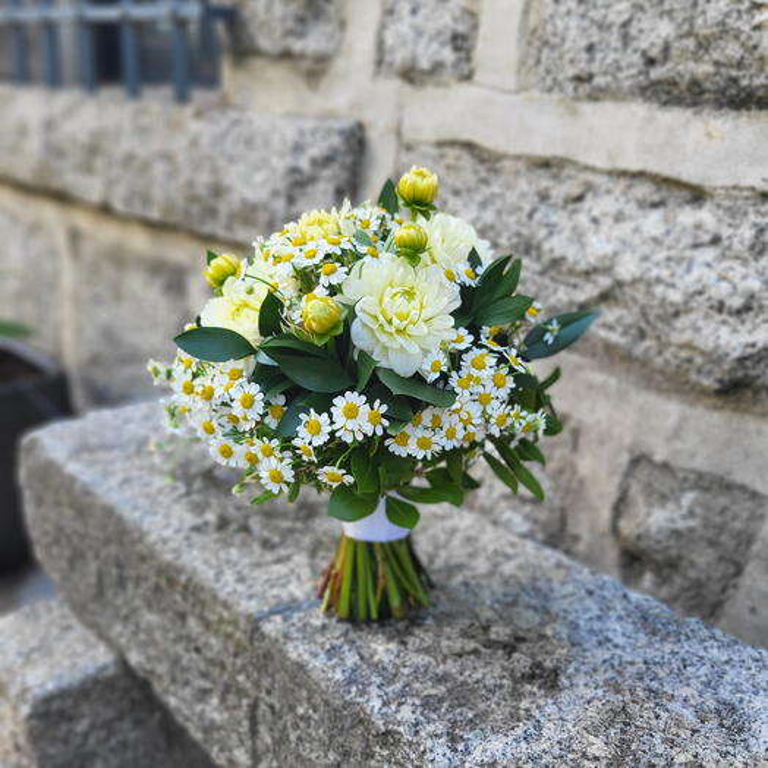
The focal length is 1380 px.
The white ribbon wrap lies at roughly 101 centimetres from the camera.
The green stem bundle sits 103 centimetres from the camera.
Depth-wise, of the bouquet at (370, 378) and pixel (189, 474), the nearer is the bouquet at (370, 378).
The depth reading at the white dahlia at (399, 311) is 88 centimetres.
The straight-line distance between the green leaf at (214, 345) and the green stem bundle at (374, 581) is 23 centimetres.
